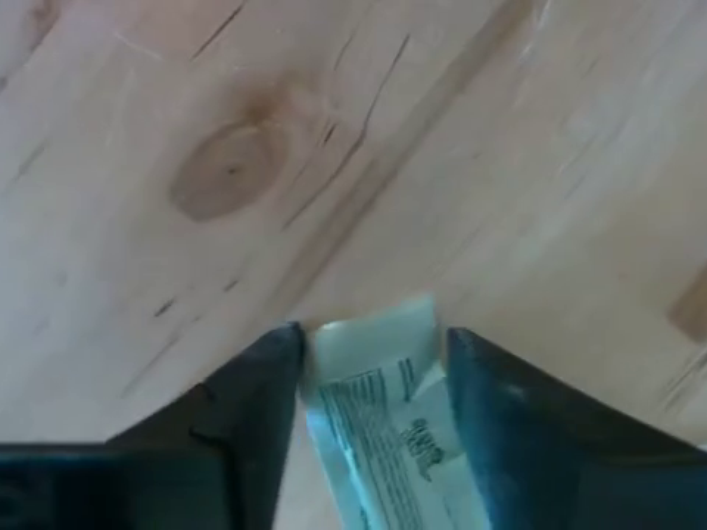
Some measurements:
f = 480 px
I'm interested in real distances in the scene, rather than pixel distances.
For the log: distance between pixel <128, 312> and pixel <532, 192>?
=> 85 millimetres
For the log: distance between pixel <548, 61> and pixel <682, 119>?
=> 30 millimetres
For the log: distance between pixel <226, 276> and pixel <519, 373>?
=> 58 millimetres
